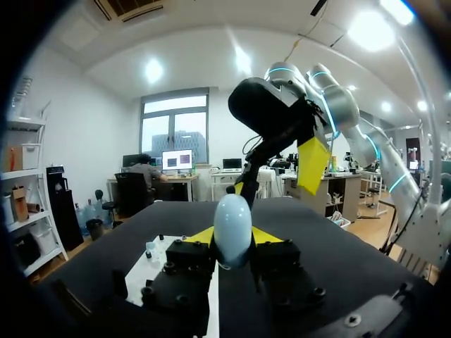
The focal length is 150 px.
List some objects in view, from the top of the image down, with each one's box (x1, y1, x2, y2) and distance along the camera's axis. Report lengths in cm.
- computer monitor: [162, 149, 192, 170], 229.1 cm
- computer monitor: [122, 154, 140, 168], 227.8 cm
- computer monitor: [223, 158, 242, 169], 228.4 cm
- black office chair: [115, 173, 155, 217], 152.5 cm
- white board: [125, 235, 219, 338], 18.8 cm

